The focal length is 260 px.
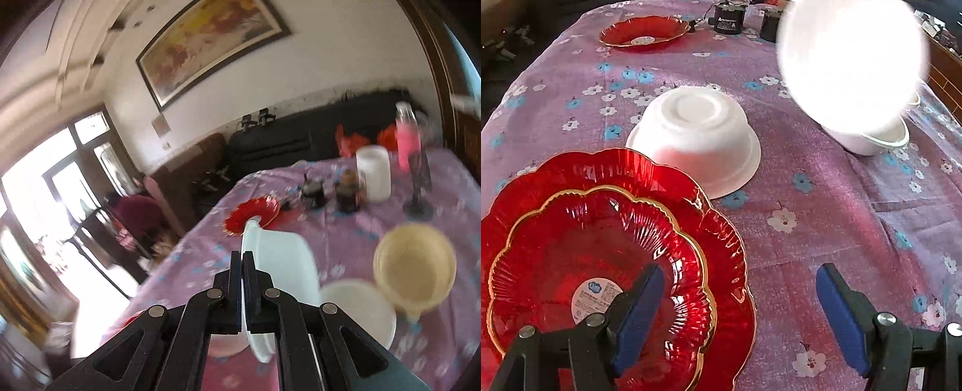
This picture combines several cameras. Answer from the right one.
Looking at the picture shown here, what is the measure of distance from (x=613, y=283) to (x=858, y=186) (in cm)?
23.9

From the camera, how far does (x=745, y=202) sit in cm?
21.8

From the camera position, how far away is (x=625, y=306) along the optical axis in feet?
0.27

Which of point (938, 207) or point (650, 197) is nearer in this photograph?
point (650, 197)

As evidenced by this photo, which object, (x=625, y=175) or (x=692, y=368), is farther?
(x=625, y=175)

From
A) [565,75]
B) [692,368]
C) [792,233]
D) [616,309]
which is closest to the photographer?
[616,309]

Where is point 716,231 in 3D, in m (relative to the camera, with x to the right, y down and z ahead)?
(-0.003, 0.022, 0.154)

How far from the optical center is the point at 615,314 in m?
0.08

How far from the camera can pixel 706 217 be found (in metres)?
0.16

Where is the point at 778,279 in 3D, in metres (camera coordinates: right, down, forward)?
(0.042, 0.062, 0.181)

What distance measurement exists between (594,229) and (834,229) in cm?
19.8

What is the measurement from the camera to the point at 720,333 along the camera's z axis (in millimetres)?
127

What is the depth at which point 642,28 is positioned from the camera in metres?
0.40

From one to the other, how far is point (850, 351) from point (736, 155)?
0.18 m

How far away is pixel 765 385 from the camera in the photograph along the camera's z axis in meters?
0.13

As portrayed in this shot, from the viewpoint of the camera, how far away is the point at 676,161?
0.654 feet

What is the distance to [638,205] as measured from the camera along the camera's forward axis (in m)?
0.17

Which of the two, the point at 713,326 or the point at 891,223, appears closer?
the point at 713,326

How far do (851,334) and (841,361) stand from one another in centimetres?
11.0

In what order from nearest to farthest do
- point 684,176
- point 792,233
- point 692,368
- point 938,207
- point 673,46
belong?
point 692,368, point 684,176, point 792,233, point 938,207, point 673,46

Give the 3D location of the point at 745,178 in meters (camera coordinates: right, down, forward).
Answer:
(0.021, -0.016, 0.229)

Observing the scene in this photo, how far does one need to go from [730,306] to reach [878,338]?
86mm

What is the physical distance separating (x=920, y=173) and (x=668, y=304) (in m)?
0.34
